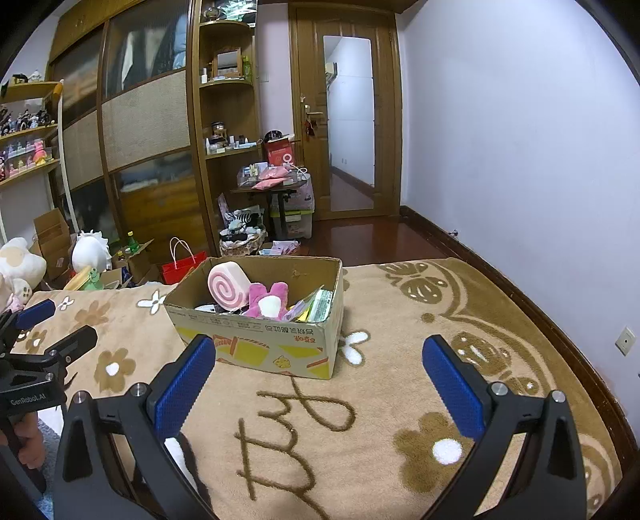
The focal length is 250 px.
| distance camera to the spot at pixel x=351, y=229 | 200 centimeters |
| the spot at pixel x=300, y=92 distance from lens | 158 centimeters |
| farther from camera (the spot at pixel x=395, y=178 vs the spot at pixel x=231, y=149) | the spot at pixel x=395, y=178 |
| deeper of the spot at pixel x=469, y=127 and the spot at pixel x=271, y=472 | the spot at pixel x=469, y=127 |
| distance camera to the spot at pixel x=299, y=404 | 28 centimeters |
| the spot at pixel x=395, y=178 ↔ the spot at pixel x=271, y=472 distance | 223 centimeters |
